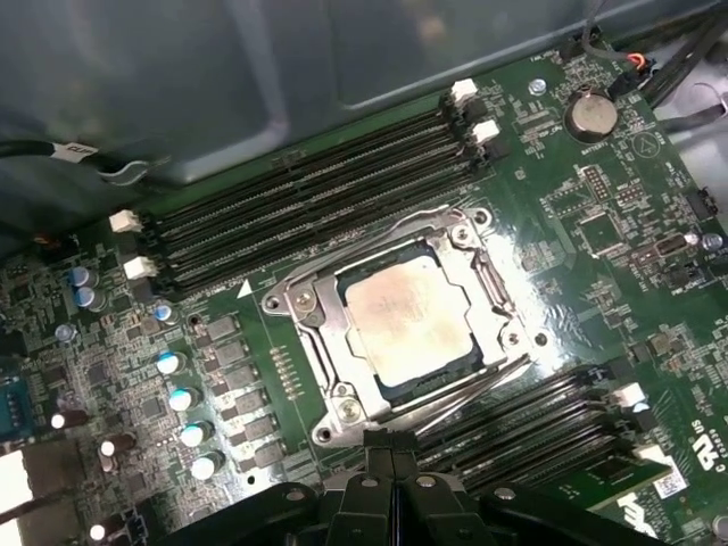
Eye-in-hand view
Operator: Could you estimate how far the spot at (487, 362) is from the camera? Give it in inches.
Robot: 7.0 inches.
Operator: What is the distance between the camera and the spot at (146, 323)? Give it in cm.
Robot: 18.2 centimeters.
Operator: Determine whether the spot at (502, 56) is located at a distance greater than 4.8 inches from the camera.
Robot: Yes.
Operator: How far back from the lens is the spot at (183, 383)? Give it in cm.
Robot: 18.0 centimeters.
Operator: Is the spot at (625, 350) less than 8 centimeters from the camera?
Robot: No.
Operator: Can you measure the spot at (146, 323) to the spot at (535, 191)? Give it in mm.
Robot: 174 millimeters.
